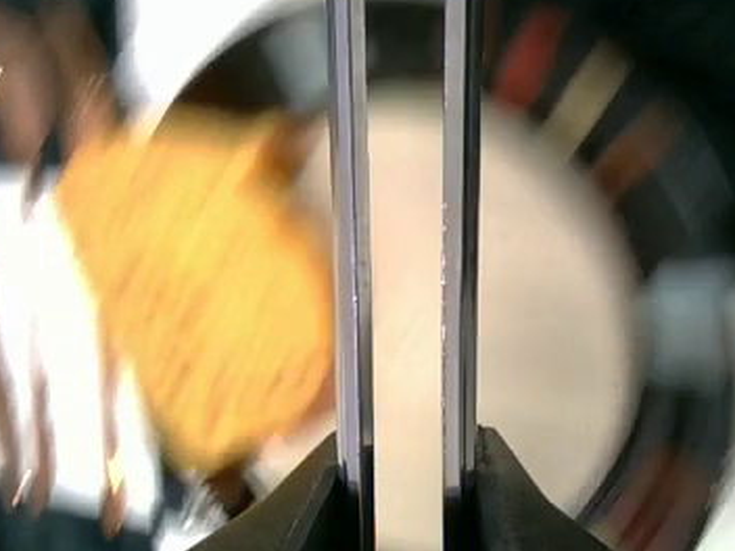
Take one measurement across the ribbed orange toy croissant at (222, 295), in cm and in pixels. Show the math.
Real span ≈ 10.6 cm
Edge pixels: (160, 127), (274, 434)
Span in the image = √((274 − 160)² + (434 − 127)²) = 327 px
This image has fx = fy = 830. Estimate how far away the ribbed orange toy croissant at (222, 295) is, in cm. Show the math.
Distance from the camera = focal length × real span ÷ span in the image = 830 × 10.6 ÷ 327 = 26.9 cm
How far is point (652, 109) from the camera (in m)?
0.211
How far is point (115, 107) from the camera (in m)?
0.312
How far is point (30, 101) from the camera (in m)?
0.322
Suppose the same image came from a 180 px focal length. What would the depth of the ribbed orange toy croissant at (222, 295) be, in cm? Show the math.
Distance from the camera = focal length × real span ÷ span in the image = 180 × 10.6 ÷ 327 = 5.8 cm
